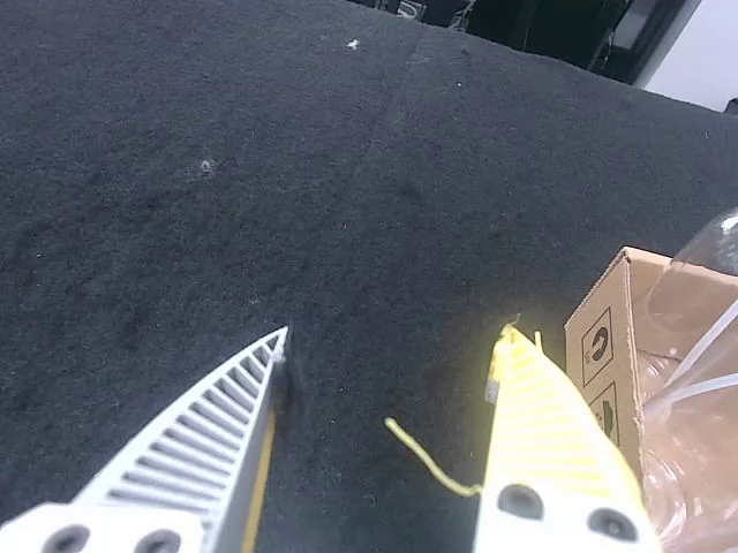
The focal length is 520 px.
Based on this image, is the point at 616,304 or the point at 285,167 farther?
the point at 285,167

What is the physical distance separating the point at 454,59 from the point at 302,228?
204 millimetres

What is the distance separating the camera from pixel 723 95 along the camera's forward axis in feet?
3.868

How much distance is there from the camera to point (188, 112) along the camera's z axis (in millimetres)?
303

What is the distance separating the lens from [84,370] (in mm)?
195

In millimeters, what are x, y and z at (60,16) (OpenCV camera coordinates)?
(-200, -172, 355)

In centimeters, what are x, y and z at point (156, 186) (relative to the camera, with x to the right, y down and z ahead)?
(-9.9, -4.2, 26.1)

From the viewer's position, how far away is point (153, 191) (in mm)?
258

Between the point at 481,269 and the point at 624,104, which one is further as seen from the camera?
the point at 624,104

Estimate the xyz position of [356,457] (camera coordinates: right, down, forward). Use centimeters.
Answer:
(0.0, 6.7, 18.6)

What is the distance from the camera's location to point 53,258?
0.226 m

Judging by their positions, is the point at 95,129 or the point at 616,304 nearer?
the point at 616,304

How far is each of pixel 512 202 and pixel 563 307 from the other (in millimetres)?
70

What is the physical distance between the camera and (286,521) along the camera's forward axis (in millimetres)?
171

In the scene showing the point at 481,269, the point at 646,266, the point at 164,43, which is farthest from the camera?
the point at 164,43

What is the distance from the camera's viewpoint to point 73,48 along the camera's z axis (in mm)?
331

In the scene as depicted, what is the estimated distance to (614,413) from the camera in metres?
0.163

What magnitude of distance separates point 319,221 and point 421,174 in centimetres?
7.0

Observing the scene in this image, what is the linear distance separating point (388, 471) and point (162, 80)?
264 mm

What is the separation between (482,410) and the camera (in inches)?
8.04

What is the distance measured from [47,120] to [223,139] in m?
0.093

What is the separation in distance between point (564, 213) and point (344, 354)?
15.1 cm

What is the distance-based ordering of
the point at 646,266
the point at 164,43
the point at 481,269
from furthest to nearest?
1. the point at 164,43
2. the point at 481,269
3. the point at 646,266
